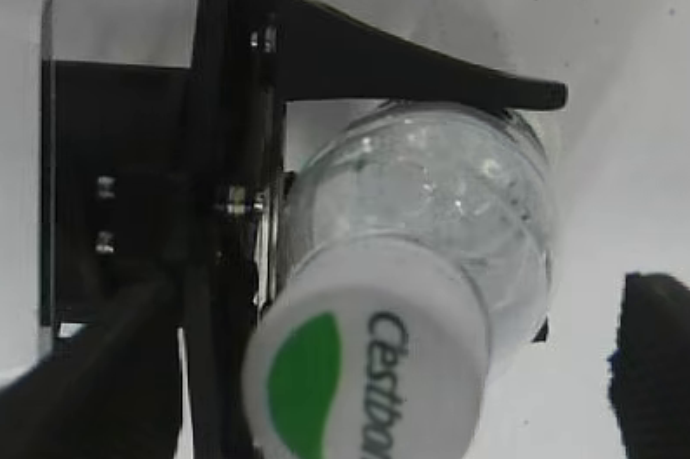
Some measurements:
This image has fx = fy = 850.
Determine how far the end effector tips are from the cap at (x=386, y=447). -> 1.8 cm.
